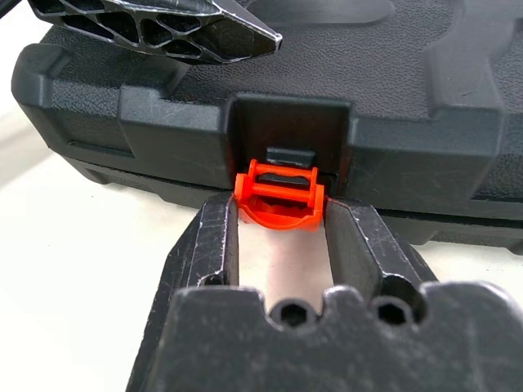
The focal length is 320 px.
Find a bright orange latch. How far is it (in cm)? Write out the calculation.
Location: (280, 207)
Endpoints: (234, 190), (323, 202)
Size in pixels = √((323 − 234)² + (202 − 190)²) = 90 px
Physical size ≈ 2.8 cm
Depth = focal length × physical size / size in pixels = 320 × 2.8 / 90 = 10.0 cm
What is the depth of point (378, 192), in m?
0.093
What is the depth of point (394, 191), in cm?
9.1
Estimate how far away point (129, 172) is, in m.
0.124
